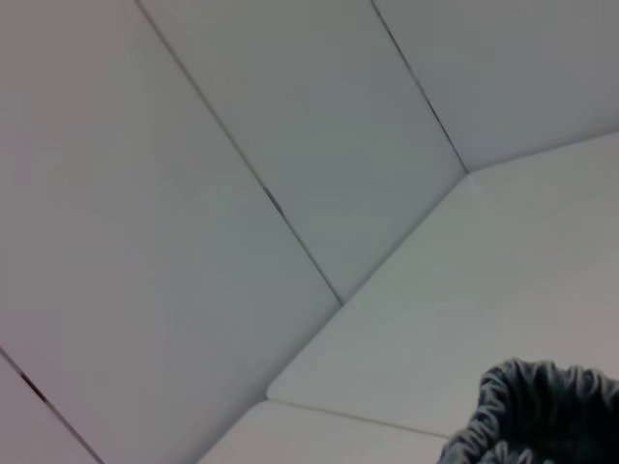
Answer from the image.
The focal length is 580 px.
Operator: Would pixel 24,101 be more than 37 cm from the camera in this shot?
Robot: yes
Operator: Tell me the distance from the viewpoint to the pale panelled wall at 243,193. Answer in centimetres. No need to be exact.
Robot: approximately 83 cm
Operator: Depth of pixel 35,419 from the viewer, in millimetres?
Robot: approximately 671 mm
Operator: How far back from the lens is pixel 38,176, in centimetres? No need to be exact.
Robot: approximately 69 cm
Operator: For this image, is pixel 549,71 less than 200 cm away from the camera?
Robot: yes
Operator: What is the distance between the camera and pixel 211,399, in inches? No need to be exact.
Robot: approximately 31 in
